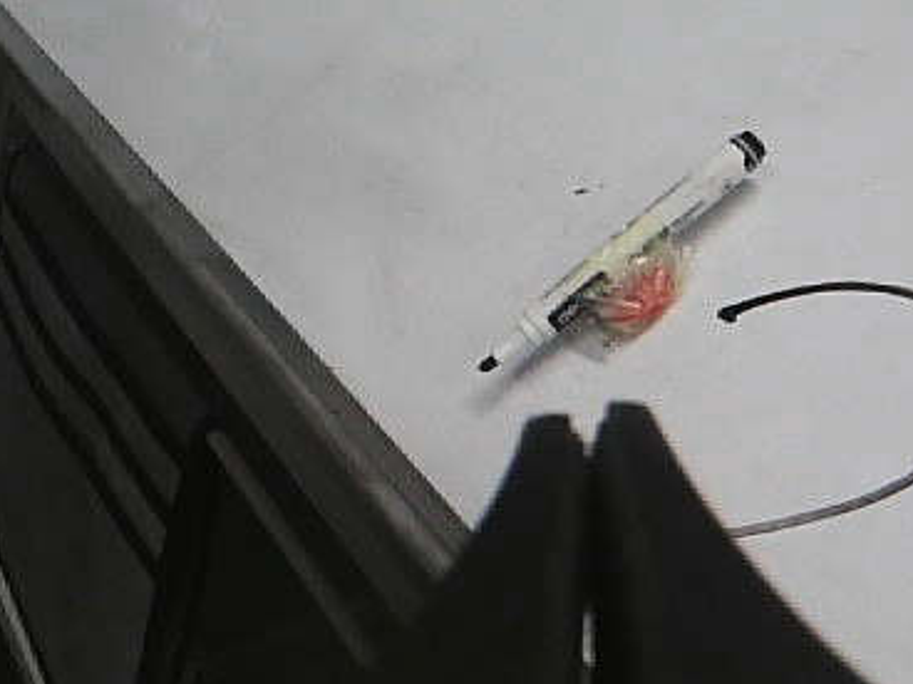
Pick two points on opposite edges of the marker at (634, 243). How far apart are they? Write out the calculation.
Physical size ≈ 13.7 cm
Edge pixels: (480, 370), (758, 142)
Apparent size = √((758 - 480)² + (370 - 142)²) = 360 px
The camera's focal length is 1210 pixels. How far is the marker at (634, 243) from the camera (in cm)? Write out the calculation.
Distance = focal length · physical size / apparent size = 1210 · 13.7 / 360 = 46.0 cm
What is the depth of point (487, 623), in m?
0.077
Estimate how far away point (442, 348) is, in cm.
48.9
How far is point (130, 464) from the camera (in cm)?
73.4
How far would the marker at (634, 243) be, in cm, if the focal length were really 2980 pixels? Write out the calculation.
Distance = focal length · physical size / apparent size = 2980 · 13.7 / 360 = 113.4 cm
